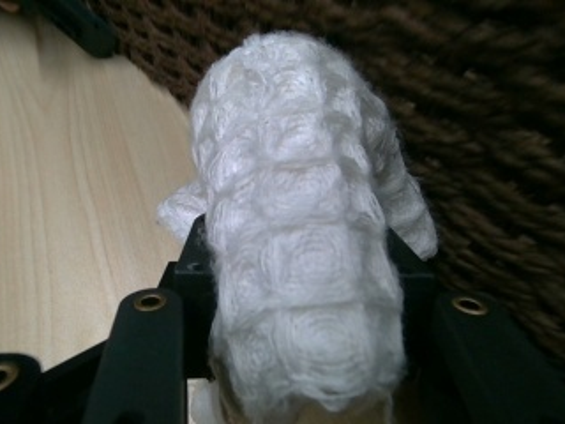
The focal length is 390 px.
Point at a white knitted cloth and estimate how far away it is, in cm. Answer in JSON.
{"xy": [302, 189], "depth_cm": 6.6}
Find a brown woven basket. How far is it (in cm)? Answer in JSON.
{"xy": [495, 73], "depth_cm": 6.8}
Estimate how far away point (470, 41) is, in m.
0.07
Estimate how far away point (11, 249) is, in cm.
16.6
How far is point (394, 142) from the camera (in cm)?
7.8
